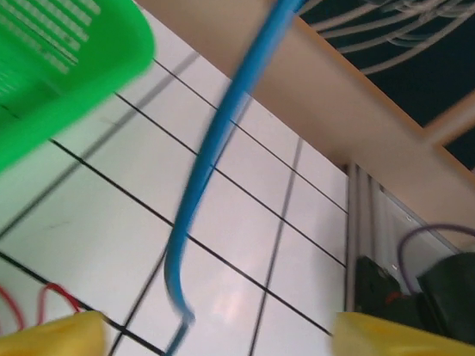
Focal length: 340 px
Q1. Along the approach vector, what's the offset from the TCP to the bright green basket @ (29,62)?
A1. Ignoring sideways offset, the bright green basket @ (29,62) is ahead of the fingertips along the gripper's axis by 9.8 in.

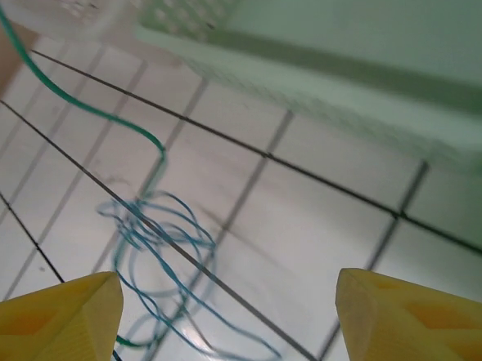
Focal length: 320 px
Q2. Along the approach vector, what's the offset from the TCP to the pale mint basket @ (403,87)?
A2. Ignoring sideways offset, the pale mint basket @ (403,87) is ahead of the fingertips along the gripper's axis by 5.8 in.

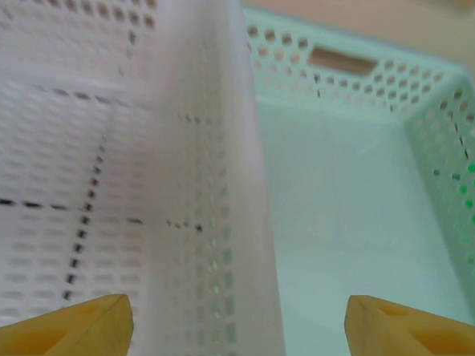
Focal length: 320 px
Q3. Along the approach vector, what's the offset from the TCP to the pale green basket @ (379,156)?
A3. Ignoring sideways offset, the pale green basket @ (379,156) is ahead of the fingertips along the gripper's axis by 9.5 in.

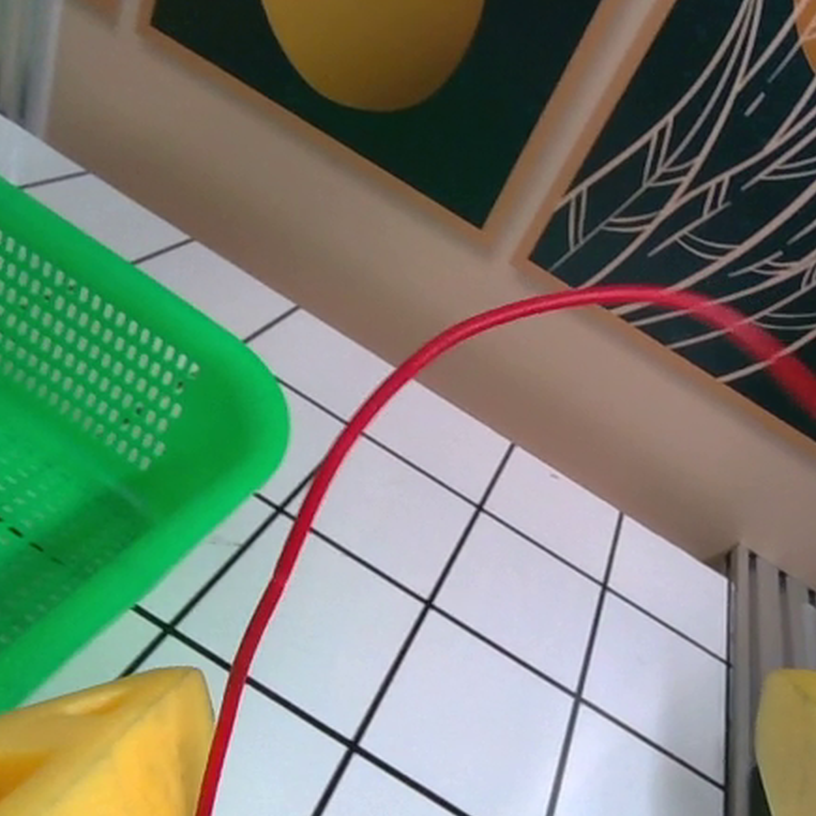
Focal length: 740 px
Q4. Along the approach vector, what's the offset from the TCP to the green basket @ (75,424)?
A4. Ignoring sideways offset, the green basket @ (75,424) is ahead of the fingertips along the gripper's axis by 10.5 in.

